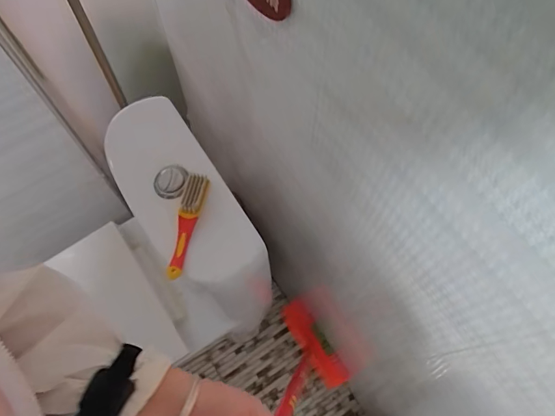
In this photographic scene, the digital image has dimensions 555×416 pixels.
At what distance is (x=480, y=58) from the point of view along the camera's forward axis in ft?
0.783

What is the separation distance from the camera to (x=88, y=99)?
1.027 m

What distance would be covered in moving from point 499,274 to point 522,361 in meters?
0.101

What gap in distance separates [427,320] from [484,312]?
124 mm

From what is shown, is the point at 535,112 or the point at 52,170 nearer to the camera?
the point at 535,112

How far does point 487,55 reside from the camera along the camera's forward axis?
23.3 centimetres

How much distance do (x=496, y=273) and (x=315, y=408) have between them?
1.008 meters

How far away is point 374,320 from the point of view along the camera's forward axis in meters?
1.043

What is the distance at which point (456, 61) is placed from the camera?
0.254 metres

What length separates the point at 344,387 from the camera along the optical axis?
120.7 centimetres

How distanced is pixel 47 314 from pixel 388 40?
1.135 ft

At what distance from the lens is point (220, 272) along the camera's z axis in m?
0.596

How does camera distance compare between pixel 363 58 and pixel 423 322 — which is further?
pixel 423 322

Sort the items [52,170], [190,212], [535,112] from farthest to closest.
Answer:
1. [52,170]
2. [190,212]
3. [535,112]

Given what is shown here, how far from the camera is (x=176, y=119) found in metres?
0.727

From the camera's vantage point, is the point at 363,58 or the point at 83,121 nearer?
the point at 363,58

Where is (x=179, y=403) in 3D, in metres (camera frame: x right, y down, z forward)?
(-0.083, 0.166, 0.350)

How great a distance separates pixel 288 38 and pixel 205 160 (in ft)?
1.311

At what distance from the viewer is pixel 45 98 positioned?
723mm

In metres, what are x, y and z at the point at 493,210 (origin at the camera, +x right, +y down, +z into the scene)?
(0.156, 0.002, 0.300)

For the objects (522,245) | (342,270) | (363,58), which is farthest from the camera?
(342,270)

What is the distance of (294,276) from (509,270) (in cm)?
95.4

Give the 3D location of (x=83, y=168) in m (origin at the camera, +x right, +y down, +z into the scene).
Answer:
(-0.433, -0.089, 0.925)
